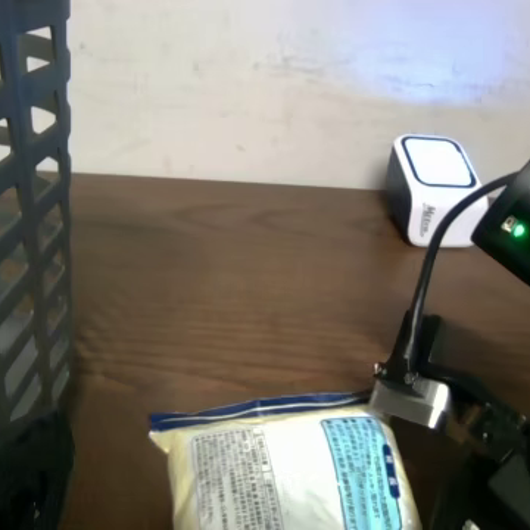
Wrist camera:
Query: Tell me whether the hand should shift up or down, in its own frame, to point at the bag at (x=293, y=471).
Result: down
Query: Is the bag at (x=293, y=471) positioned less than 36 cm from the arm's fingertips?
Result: yes
